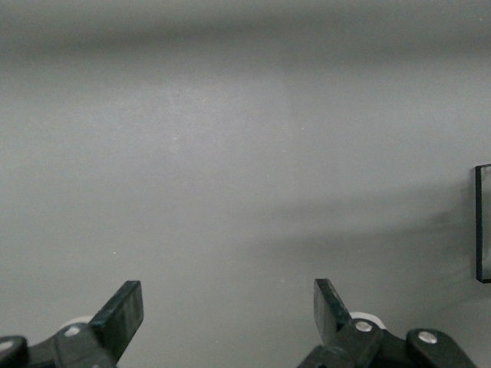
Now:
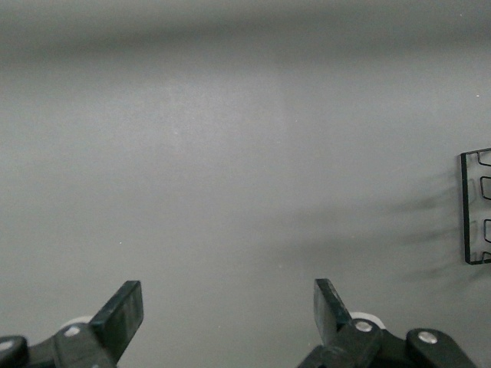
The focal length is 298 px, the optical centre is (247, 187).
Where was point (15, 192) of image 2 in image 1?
[4, 197]
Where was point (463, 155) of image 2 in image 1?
[478, 168]
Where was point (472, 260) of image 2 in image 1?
[483, 277]
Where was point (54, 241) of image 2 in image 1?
[44, 249]
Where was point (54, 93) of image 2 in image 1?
[46, 94]
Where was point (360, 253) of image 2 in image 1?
[366, 268]
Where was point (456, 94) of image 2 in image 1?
[472, 104]
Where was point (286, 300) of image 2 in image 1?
[288, 316]
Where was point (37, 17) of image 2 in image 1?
[28, 12]
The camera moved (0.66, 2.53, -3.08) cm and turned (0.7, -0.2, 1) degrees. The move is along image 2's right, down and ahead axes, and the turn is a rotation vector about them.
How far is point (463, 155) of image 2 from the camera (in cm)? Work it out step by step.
Same point in image 1: (478, 168)
Lens distortion: small
Without the rotation = (478, 168) rotated by (-0.7, 0.2, -1) degrees = (479, 168)
Shift in x = 479 − 463 = 16 px
Pixels from centre = 479 − 247 = 232 px
Depth = (focal length × move right − pixels from centre × move ahead) / shift = (298 × 0.66 − 232 × (-3.08)) / 16 = (196.68 − (-714.56)) / 16 = 911.24 / 16 = 57.0 cm
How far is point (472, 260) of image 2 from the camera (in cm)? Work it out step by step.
Same point in image 1: (483, 277)
Lens distortion: small
Without the rotation = (483, 277) rotated by (-0.7, 0.2, -1) degrees = (487, 277)
Shift in y = 277 − 260 = 17 px
Pixels from centre = 277 − 187 = 90 px
Depth = (focal length × move down − pixels from centre × move ahead) / shift = (298 × 2.53 − 90 × (-3.08)) / 17 = (753.94 − (-277.2)) / 17 = 1031.14 / 17 = 60.7 cm
